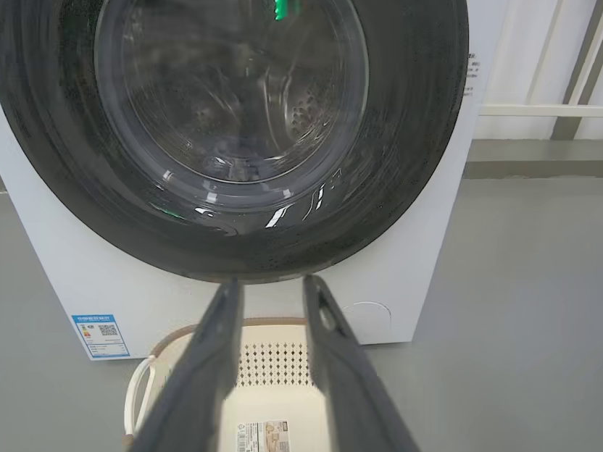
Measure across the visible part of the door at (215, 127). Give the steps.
True span ≈ 43.6 cm
Edge pixels: (10, 127), (453, 127)
Span in the image = 453 − 10 = 443 px
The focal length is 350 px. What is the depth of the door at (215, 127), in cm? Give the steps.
Distance = focal length × true span / span in the image = 350 × 43.6 / 443 = 34.4 cm
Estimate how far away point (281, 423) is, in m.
0.524
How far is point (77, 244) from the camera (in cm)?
46.2
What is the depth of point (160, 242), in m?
0.433
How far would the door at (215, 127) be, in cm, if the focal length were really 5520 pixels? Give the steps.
Distance = focal length × true span / span in the image = 5520 × 43.6 / 443 = 543.3 cm
